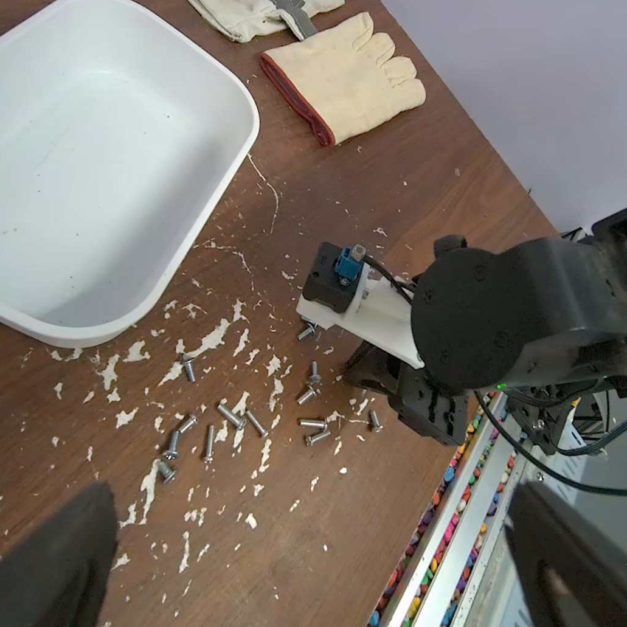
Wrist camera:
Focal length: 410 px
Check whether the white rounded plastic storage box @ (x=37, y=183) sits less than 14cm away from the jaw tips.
no

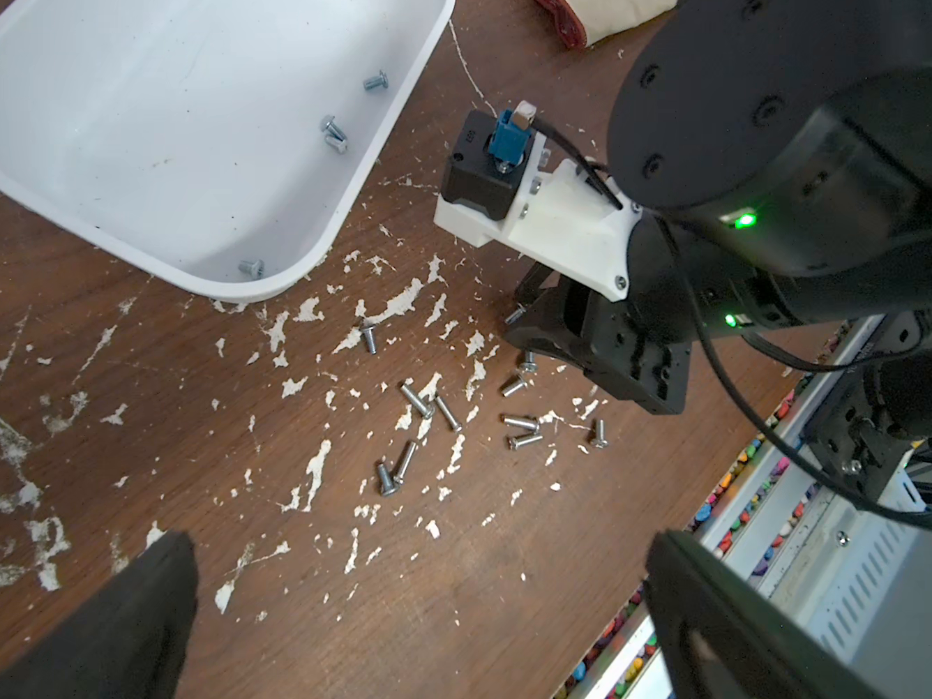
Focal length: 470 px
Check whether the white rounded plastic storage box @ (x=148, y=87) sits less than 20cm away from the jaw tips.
no

